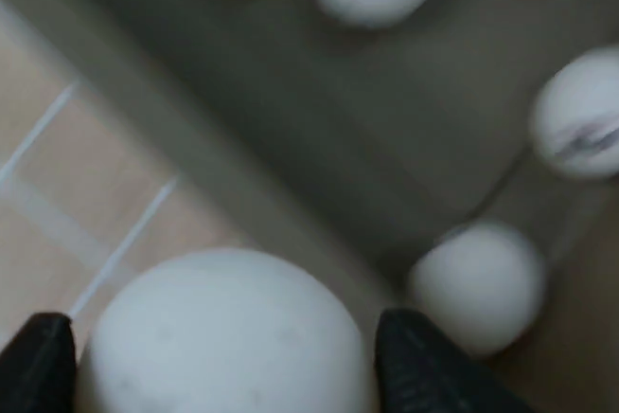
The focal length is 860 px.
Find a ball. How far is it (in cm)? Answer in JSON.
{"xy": [228, 382], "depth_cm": 9.7}
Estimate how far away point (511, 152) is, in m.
0.316
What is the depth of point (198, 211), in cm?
29.9
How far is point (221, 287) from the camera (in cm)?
10.6
